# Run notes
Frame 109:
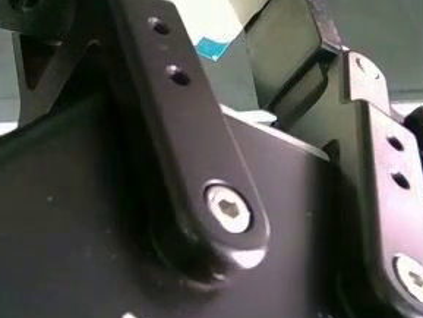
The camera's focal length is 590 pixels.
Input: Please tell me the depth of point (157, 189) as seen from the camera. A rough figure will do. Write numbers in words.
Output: six centimetres
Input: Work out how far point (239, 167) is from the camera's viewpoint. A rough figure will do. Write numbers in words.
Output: seven centimetres
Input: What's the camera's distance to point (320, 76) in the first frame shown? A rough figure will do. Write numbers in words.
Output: twelve centimetres
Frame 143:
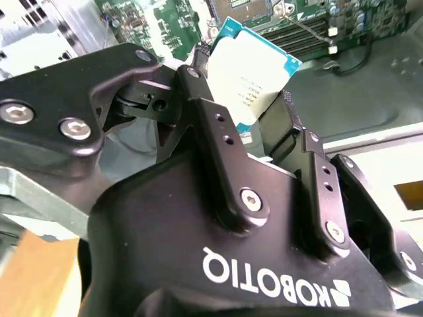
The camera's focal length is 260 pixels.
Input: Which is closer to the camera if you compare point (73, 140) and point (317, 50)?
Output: point (73, 140)
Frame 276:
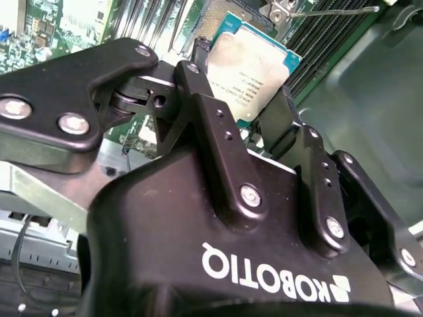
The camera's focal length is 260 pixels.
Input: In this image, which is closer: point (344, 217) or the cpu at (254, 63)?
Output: point (344, 217)
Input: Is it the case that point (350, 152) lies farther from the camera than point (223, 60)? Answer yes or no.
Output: yes
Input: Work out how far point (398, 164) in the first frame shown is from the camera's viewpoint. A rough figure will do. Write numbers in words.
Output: nine centimetres
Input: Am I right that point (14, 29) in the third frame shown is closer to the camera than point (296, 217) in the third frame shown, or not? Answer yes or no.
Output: no
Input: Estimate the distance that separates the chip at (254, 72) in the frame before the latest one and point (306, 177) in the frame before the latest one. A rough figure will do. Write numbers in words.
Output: seven centimetres
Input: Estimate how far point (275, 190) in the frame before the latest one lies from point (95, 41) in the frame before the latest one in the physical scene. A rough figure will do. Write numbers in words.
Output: thirty-two centimetres
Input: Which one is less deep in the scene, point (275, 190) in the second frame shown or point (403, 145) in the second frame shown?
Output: point (275, 190) in the second frame shown
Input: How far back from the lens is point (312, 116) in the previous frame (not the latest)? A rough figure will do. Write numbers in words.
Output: twenty-five centimetres
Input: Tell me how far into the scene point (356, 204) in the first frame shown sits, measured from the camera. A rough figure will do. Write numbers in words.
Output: eight centimetres
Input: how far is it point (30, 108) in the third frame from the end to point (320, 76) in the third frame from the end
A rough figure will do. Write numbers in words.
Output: six centimetres
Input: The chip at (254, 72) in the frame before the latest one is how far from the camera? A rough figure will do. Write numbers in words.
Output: thirteen centimetres
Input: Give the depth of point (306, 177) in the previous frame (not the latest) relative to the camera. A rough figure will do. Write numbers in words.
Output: nine centimetres
